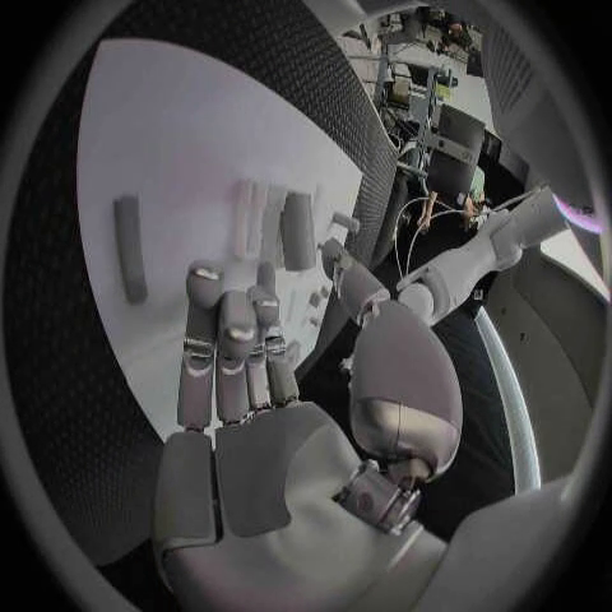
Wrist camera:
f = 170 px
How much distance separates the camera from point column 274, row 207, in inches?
That's 6.1 in.

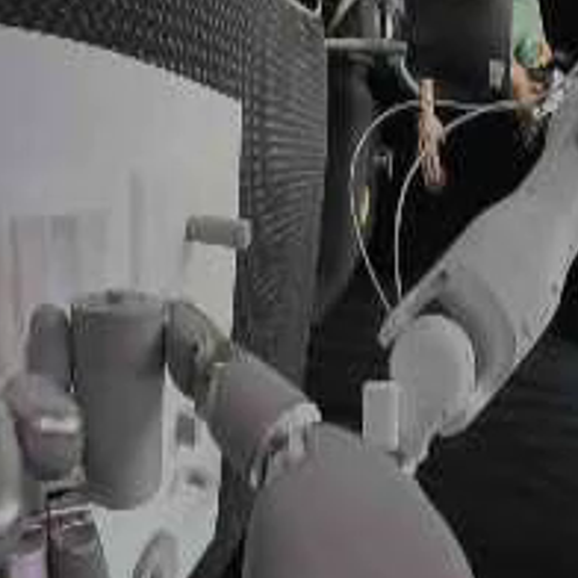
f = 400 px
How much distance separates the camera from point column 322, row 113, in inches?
That's 26.1 in.

